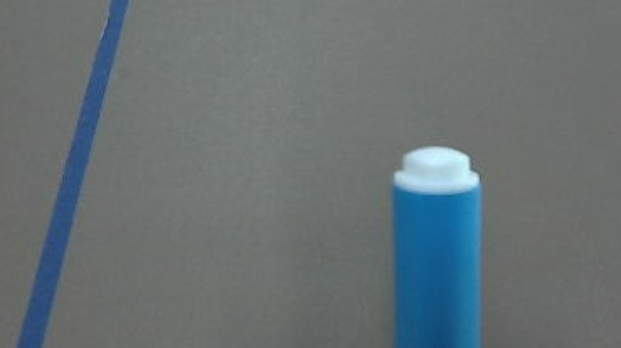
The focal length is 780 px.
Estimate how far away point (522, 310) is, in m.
0.337
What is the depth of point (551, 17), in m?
0.454
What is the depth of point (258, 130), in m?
0.392
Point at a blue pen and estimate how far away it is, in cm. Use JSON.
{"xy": [436, 187], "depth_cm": 19.3}
